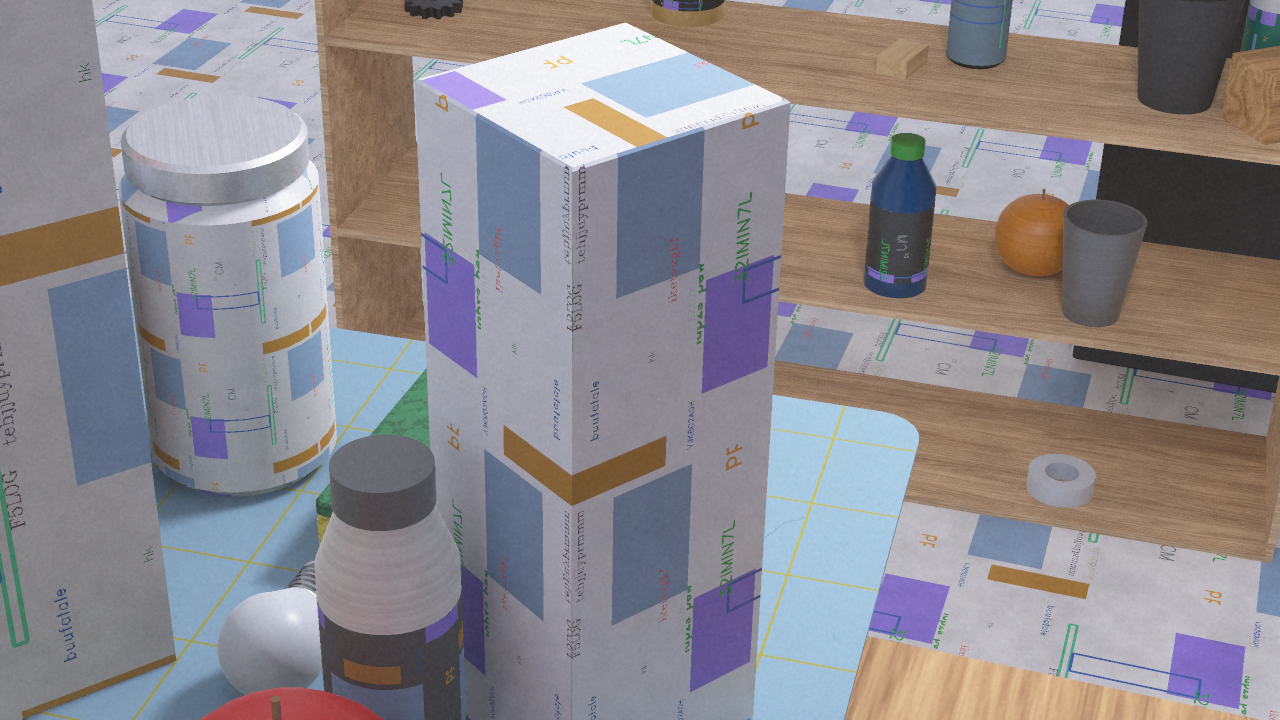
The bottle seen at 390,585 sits fifty-seven centimetres from the camera.
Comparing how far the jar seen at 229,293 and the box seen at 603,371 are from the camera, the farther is the jar.
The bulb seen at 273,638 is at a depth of sixty-three centimetres.
